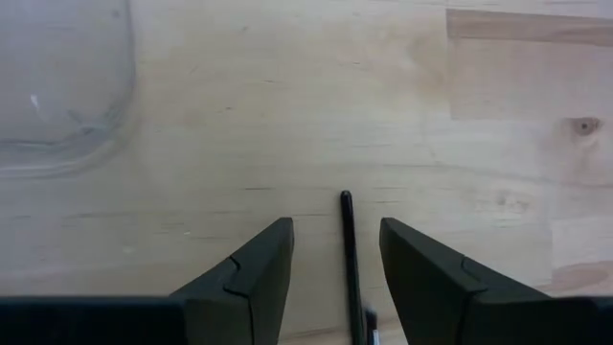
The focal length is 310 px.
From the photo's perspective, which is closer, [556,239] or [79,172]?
[79,172]

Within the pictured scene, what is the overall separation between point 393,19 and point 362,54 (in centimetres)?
1.7

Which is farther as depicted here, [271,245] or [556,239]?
[556,239]

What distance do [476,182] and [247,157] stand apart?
0.086 meters

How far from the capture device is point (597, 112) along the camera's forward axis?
126 millimetres

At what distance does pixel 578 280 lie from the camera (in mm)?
130

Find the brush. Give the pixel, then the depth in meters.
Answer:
(349,251), 0.109 meters

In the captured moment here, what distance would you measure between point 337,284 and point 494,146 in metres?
0.080

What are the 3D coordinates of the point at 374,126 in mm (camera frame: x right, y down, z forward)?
(23, -17, 109)

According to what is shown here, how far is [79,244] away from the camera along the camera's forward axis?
94mm

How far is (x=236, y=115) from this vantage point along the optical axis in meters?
0.101

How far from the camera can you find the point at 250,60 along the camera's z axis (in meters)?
0.100

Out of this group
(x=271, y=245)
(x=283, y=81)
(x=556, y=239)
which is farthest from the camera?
(x=556, y=239)

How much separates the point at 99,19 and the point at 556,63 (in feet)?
0.533

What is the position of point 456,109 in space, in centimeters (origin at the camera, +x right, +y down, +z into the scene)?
(5.5, -2.4, 11.5)

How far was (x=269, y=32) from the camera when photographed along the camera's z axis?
101 mm

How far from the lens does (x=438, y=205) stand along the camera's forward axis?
0.380ft

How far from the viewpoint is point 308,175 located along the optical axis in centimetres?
10.6
